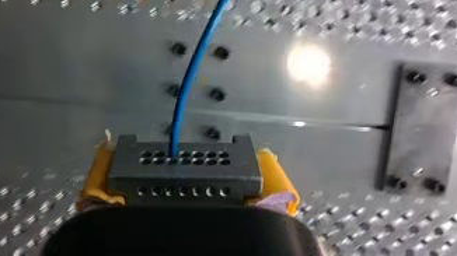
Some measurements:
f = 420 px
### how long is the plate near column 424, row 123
approx. 95 millimetres

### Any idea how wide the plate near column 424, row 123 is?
approx. 48 millimetres

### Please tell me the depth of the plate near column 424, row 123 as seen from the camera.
approx. 309 millimetres

